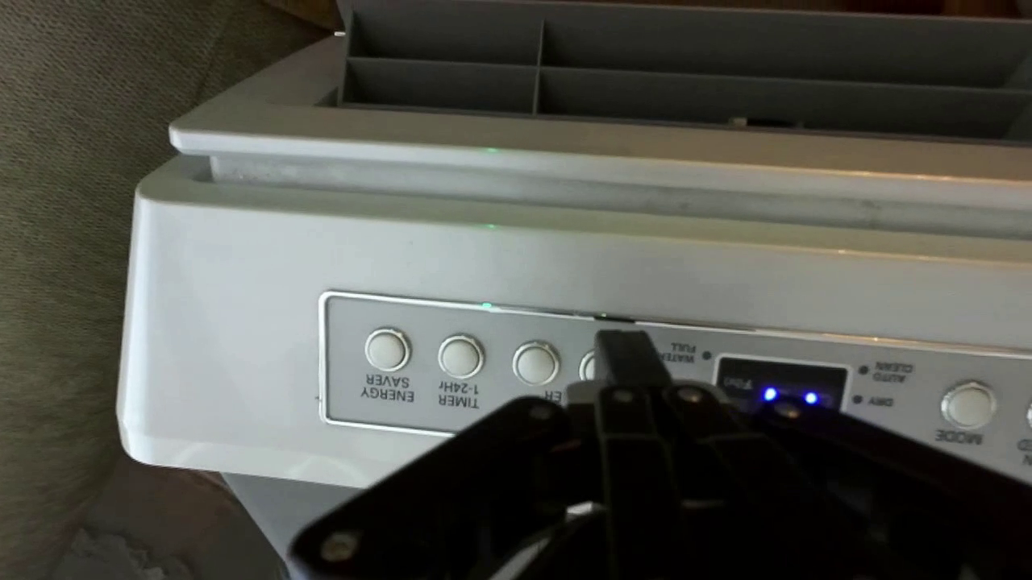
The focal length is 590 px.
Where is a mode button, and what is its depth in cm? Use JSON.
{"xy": [969, 405], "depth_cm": 18.7}
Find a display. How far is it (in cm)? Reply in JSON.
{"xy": [746, 375], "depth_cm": 19.3}
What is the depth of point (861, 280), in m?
0.183
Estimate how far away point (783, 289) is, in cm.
18.6
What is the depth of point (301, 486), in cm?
25.7
